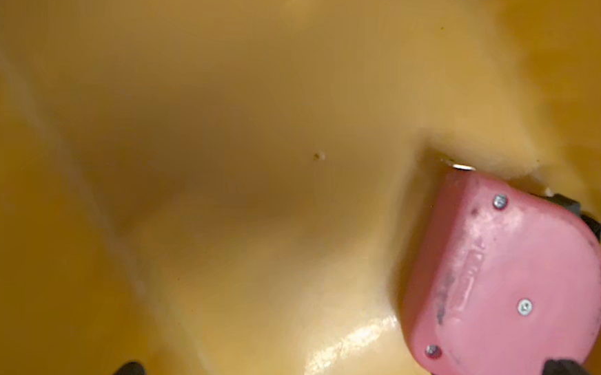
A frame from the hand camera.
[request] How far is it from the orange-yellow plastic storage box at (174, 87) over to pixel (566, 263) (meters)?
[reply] approximately 0.129 m
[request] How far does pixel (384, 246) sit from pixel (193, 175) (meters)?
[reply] approximately 0.066 m
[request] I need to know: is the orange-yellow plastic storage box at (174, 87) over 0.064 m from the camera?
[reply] yes
